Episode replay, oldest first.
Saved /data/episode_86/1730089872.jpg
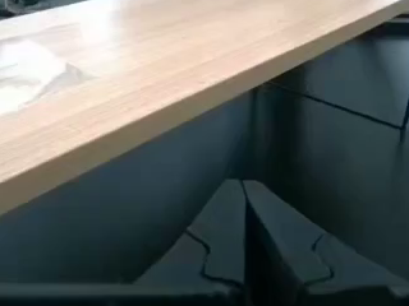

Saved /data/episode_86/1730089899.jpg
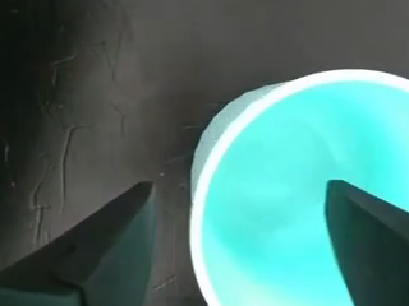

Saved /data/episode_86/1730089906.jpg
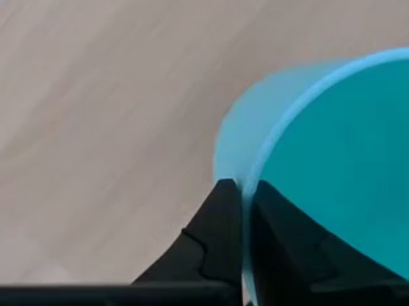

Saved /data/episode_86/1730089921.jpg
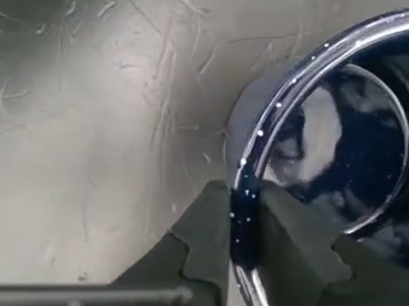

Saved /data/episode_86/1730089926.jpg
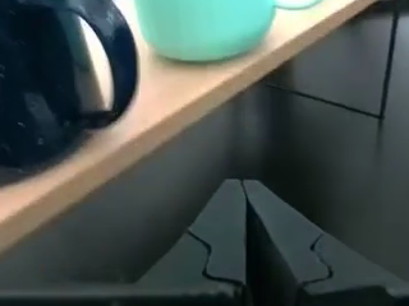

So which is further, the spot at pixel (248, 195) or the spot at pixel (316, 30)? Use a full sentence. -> Between the spot at pixel (248, 195) and the spot at pixel (316, 30), the one lying at greater depth is the spot at pixel (316, 30).
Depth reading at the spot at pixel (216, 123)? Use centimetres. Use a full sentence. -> Seen from the camera, the spot at pixel (216, 123) lies at a depth of 44.6 cm.
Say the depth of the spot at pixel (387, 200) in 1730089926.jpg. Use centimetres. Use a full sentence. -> The spot at pixel (387, 200) in 1730089926.jpg has a depth from the camera of 32.7 cm.
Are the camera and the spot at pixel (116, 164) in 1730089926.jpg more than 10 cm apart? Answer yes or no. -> Yes
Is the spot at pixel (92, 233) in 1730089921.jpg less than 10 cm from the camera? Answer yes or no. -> No
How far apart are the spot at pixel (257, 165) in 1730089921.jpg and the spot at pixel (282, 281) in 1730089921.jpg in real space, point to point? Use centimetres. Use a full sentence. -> The segment joining the spot at pixel (257, 165) in 1730089921.jpg and the spot at pixel (282, 281) in 1730089921.jpg has a length of 2.8 cm.
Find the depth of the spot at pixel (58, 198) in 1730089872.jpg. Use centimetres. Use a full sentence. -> The spot at pixel (58, 198) in 1730089872.jpg lies at roughly 35.0 cm from the camera.
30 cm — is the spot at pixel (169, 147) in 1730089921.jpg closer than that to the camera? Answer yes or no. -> Yes
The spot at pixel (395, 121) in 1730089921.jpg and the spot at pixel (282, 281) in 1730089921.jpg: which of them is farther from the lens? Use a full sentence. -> When the spot at pixel (395, 121) in 1730089921.jpg and the spot at pixel (282, 281) in 1730089921.jpg are compared by camera distance, the farther is the spot at pixel (395, 121) in 1730089921.jpg.
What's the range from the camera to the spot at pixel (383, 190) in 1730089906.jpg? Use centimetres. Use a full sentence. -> The spot at pixel (383, 190) in 1730089906.jpg has a depth from the camera of 15.4 cm.
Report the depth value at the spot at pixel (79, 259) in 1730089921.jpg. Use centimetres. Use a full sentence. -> Seen from the camera, the spot at pixel (79, 259) in 1730089921.jpg lies at a depth of 19.5 cm.
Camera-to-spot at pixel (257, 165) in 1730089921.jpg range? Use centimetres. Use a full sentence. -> Relative to the camera, the spot at pixel (257, 165) in 1730089921.jpg sits at a depth of 9.7 cm.
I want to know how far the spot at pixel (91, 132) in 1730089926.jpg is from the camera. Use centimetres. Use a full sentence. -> The spot at pixel (91, 132) in 1730089926.jpg lies at roughly 18.9 cm from the camera.
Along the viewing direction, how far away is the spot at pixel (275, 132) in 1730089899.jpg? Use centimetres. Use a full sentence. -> Seen from the camera, the spot at pixel (275, 132) in 1730089899.jpg lies at a depth of 19.6 cm.
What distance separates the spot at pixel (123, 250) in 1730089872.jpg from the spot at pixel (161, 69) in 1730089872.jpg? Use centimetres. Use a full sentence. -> Between the spot at pixel (123, 250) in 1730089872.jpg and the spot at pixel (161, 69) in 1730089872.jpg, the distance is 14.7 cm.
